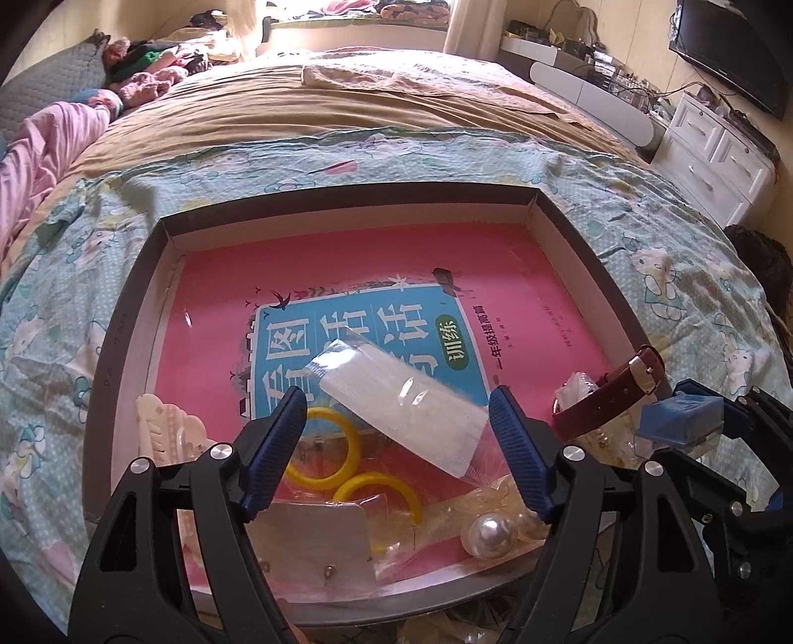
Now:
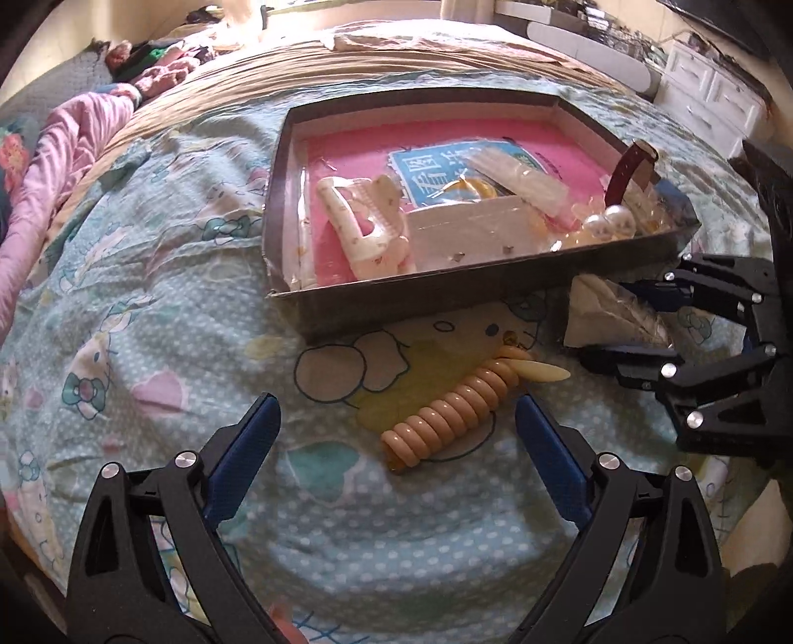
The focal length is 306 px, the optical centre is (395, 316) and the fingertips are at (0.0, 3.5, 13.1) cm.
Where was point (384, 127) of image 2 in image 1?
[287, 241]
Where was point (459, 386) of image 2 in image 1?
out of view
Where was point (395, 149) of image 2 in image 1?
[269, 300]
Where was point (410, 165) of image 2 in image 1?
[273, 342]
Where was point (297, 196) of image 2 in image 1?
[143, 375]
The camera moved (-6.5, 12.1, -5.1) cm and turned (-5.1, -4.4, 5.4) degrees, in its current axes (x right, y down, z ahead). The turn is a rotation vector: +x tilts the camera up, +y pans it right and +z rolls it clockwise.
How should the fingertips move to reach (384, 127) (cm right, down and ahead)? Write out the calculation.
Match in image 1: (287, 241)
Lens distortion: too large to triangulate
Depth ≈ 25.3 cm
Right of the camera ≈ -1.0 cm
Down from the camera ≈ -18.1 cm
From the fingertips = (right, down, depth) - fingertips = (-1.0, -18.1, 25.3) - (0.0, 3.5, 13.1) = (-1.0, -21.6, 12.2) cm
Is that point where the fingertips would close? no
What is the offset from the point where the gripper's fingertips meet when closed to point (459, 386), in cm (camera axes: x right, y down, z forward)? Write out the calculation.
Match in image 1: out of view, so can't triangulate
Depth ≈ 11.7 cm
Right of the camera = (x - centre x) × depth / focal length = (459 - 395) × 11.7 / 306 = 2.4 cm
Down from the camera = (y - centre y) × depth / focal length = (386 - 316) × 11.7 / 306 = 2.7 cm
From the fingertips = (right, down, depth) - fingertips = (2.4, 2.7, 11.7) - (0.0, 3.5, 13.1) = (2.4, -0.8, -1.4) cm
Is that point where the fingertips would close? maybe
